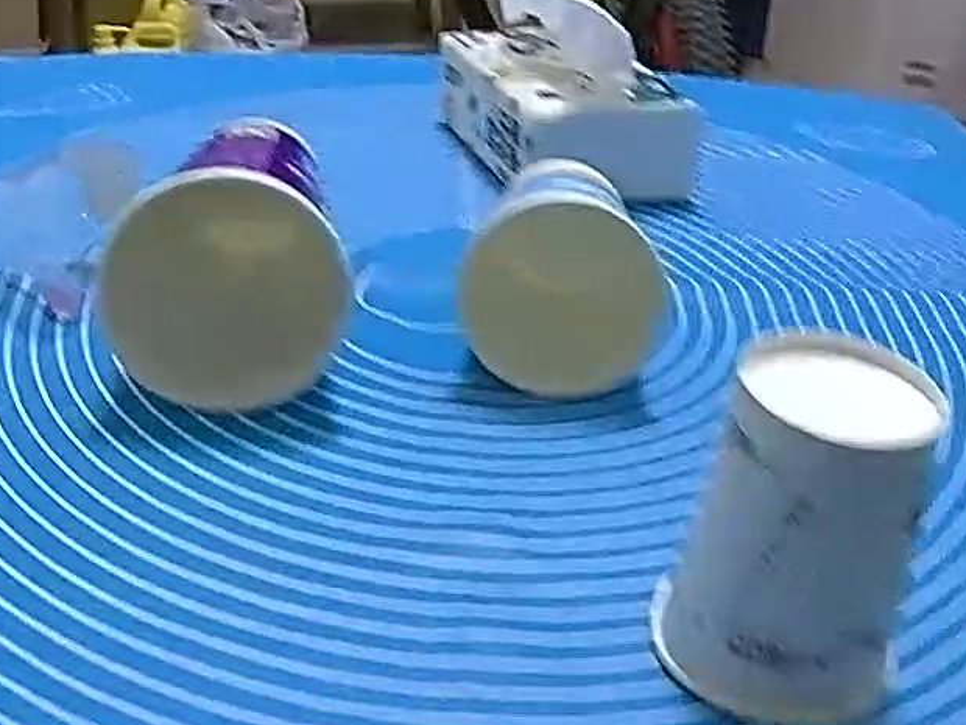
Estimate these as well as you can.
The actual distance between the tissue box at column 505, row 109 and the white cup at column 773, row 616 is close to 12.9 in.
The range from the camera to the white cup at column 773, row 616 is 10.0 in.
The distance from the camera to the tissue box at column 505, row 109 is 20.1 in.
